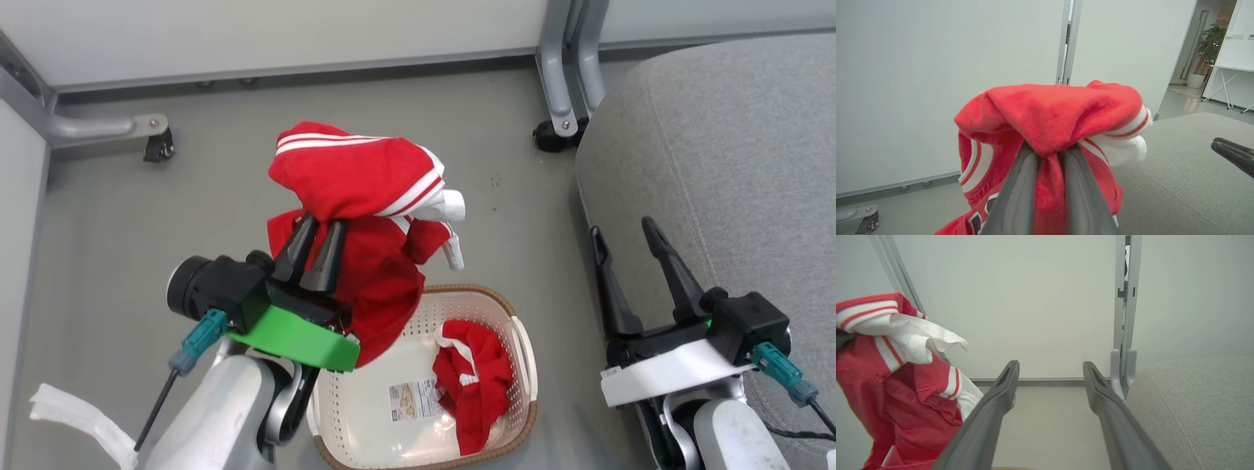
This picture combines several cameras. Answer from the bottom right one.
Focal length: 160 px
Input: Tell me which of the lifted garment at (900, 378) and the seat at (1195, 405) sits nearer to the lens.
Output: lifted garment
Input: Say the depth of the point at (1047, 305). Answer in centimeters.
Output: 70.7
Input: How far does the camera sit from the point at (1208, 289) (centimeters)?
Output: 55.6
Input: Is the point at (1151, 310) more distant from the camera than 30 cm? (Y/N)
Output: Y.
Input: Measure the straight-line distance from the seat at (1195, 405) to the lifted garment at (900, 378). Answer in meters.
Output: 0.460
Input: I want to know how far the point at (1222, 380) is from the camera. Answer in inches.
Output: 12.1
